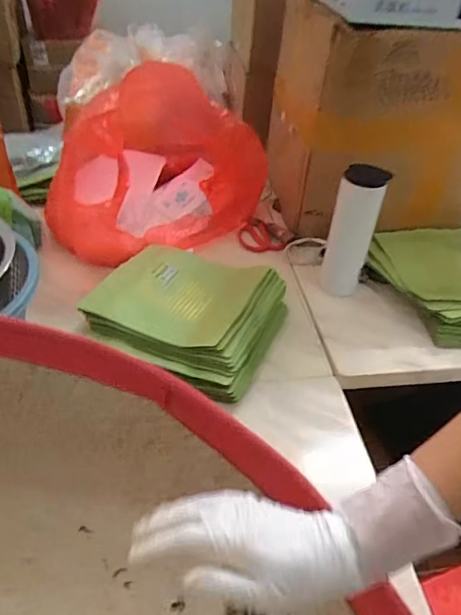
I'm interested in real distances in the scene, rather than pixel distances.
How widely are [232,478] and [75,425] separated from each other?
18.0 cm

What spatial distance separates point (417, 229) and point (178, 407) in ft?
2.273

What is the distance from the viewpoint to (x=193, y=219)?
37.27 inches

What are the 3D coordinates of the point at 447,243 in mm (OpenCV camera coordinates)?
(438, -130, 989)

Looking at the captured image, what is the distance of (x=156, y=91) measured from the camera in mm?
914

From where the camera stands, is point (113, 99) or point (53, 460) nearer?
point (53, 460)

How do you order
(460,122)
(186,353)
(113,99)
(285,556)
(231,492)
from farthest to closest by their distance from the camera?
(460,122) > (113,99) > (186,353) > (231,492) > (285,556)

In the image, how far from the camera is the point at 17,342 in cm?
50.4

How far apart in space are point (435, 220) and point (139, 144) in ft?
2.253

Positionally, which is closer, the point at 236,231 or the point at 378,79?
the point at 378,79

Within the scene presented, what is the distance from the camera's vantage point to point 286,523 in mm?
364

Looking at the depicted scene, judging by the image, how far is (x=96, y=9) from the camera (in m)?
1.919

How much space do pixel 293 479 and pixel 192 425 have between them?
0.387 ft

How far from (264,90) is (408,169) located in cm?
46.1

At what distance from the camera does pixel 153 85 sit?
88.7 cm

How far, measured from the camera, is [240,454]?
0.503 meters

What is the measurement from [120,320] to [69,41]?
1926 mm

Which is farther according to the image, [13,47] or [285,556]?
[13,47]

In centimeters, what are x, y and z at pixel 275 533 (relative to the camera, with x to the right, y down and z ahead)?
(3.3, 16.3, 35.3)

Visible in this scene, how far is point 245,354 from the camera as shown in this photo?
67.2 centimetres

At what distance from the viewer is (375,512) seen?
345 millimetres

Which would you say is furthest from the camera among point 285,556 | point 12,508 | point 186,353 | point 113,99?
point 113,99

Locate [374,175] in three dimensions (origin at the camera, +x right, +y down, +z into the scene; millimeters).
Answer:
(219, -200, 741)
